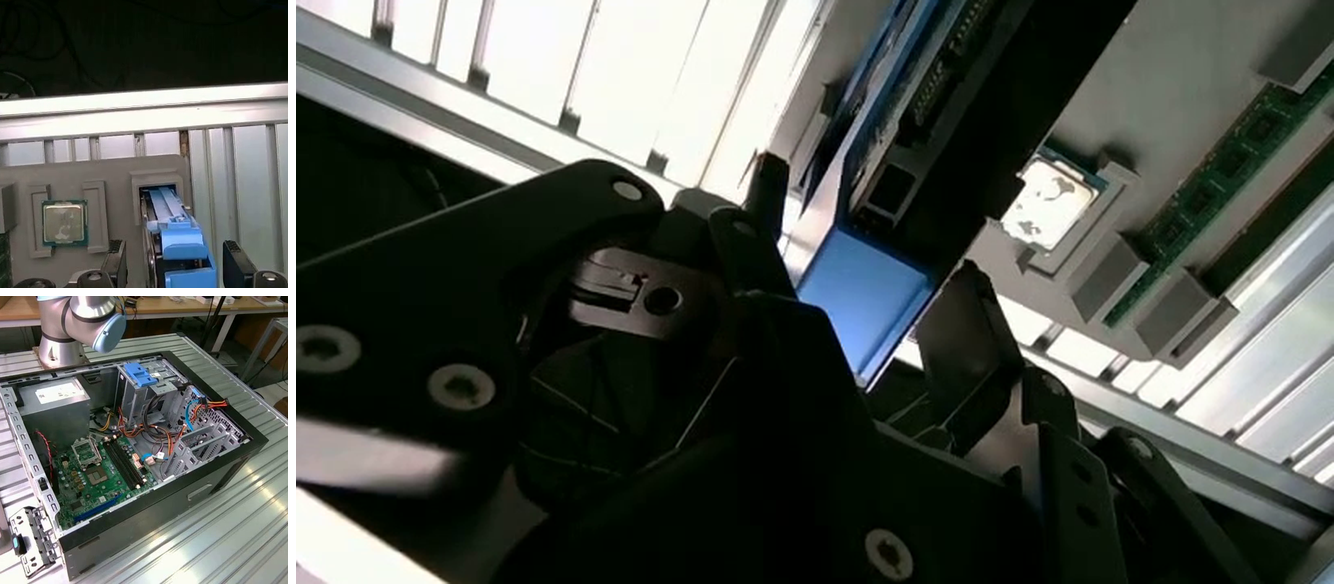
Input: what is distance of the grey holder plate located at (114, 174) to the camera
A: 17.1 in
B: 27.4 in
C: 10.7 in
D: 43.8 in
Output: C
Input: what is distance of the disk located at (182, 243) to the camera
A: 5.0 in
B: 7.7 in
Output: A
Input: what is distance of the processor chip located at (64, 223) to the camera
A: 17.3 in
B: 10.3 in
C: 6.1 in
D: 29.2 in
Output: B
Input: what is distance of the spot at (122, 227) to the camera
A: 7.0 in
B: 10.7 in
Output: B
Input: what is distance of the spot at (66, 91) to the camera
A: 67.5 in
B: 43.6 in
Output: B
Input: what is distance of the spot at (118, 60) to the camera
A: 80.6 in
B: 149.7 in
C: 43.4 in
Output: C
